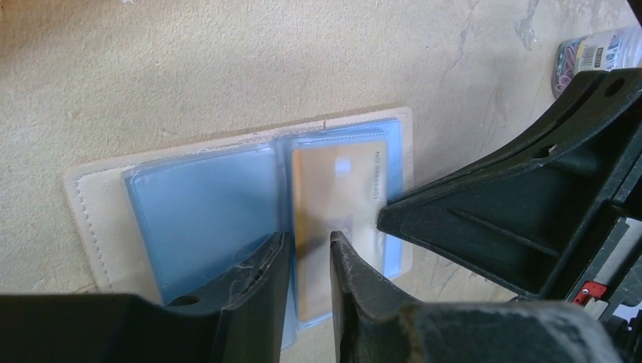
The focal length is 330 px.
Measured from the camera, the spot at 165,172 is 119 mm away.
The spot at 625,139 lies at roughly 121 mm from the camera.
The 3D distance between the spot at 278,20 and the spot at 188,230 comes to 94 mm.
